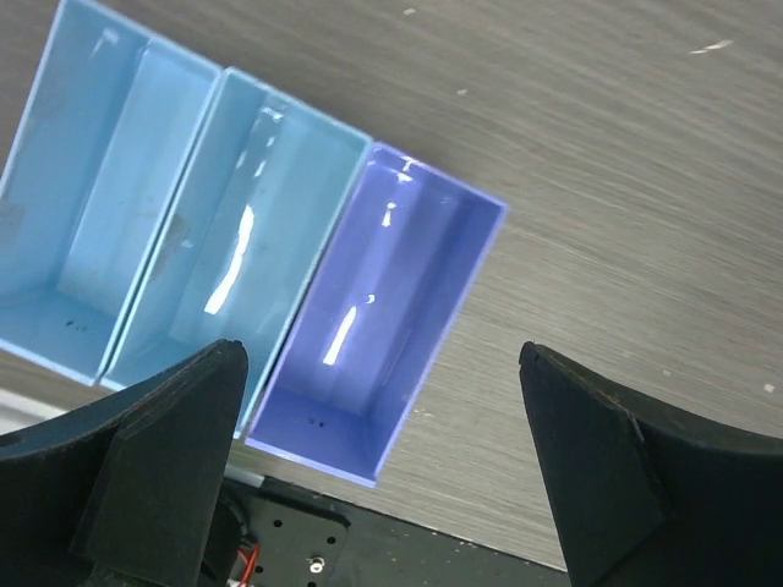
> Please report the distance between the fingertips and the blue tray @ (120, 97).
approximately 23.6 cm
